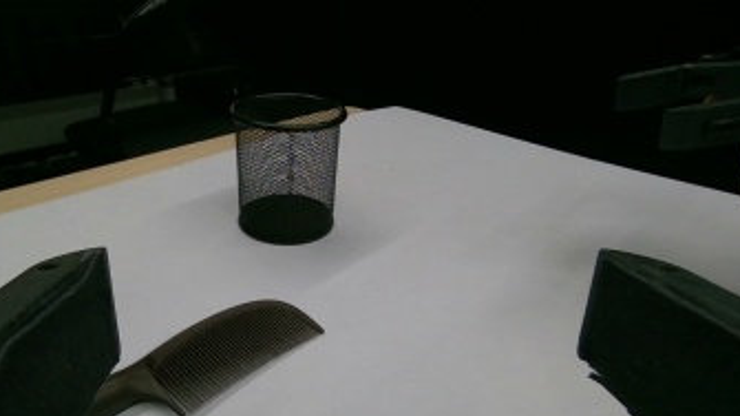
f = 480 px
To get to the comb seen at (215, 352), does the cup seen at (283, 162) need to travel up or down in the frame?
Down.

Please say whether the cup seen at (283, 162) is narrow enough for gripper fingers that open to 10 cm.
Yes.

